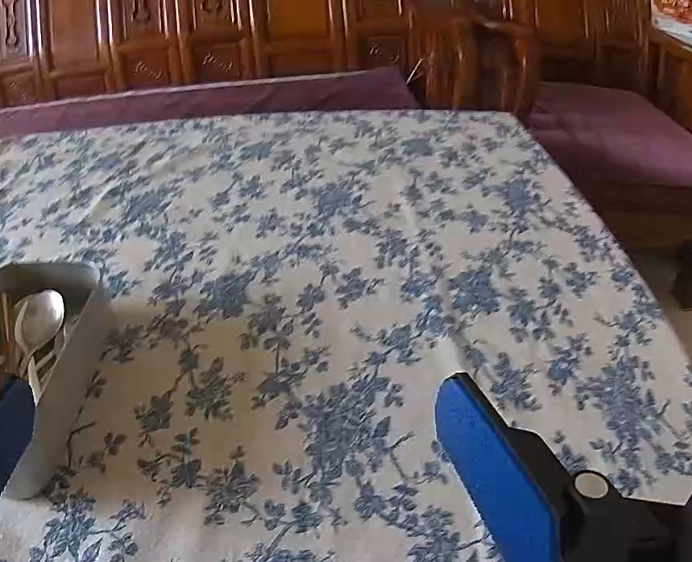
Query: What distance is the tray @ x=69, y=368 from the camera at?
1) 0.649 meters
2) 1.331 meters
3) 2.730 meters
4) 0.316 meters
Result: 4)
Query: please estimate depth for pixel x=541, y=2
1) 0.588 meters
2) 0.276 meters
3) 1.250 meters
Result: 3)
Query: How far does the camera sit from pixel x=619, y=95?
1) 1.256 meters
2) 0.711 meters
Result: 1)
